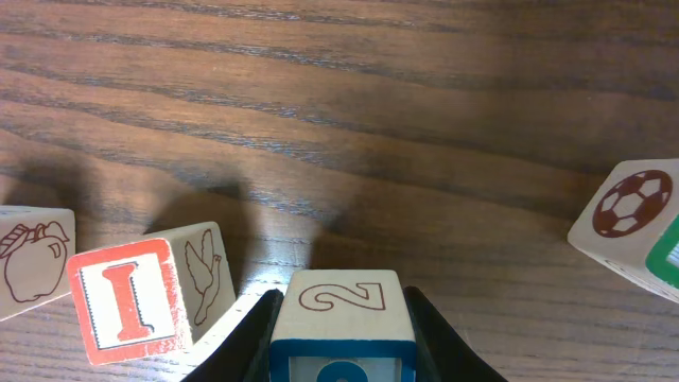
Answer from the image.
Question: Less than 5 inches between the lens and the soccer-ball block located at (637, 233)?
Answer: yes

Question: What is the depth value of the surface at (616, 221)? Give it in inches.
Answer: 3.5

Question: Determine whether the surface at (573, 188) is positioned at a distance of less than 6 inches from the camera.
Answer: yes

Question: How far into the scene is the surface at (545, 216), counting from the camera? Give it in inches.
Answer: 4.2

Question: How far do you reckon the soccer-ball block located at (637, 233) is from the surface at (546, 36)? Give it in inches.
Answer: 2.4

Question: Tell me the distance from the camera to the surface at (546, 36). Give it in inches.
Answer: 4.1

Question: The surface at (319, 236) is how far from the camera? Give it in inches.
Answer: 4.5

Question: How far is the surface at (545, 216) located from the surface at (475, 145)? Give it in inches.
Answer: 1.2

